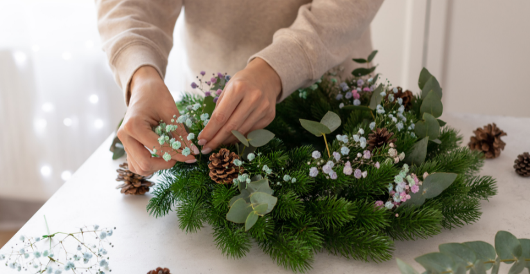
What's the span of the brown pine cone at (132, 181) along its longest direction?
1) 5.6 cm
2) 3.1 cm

1)

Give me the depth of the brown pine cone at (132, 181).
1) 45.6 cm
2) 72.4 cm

2)

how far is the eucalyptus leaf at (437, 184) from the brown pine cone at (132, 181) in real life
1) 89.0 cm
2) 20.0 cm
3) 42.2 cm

3)

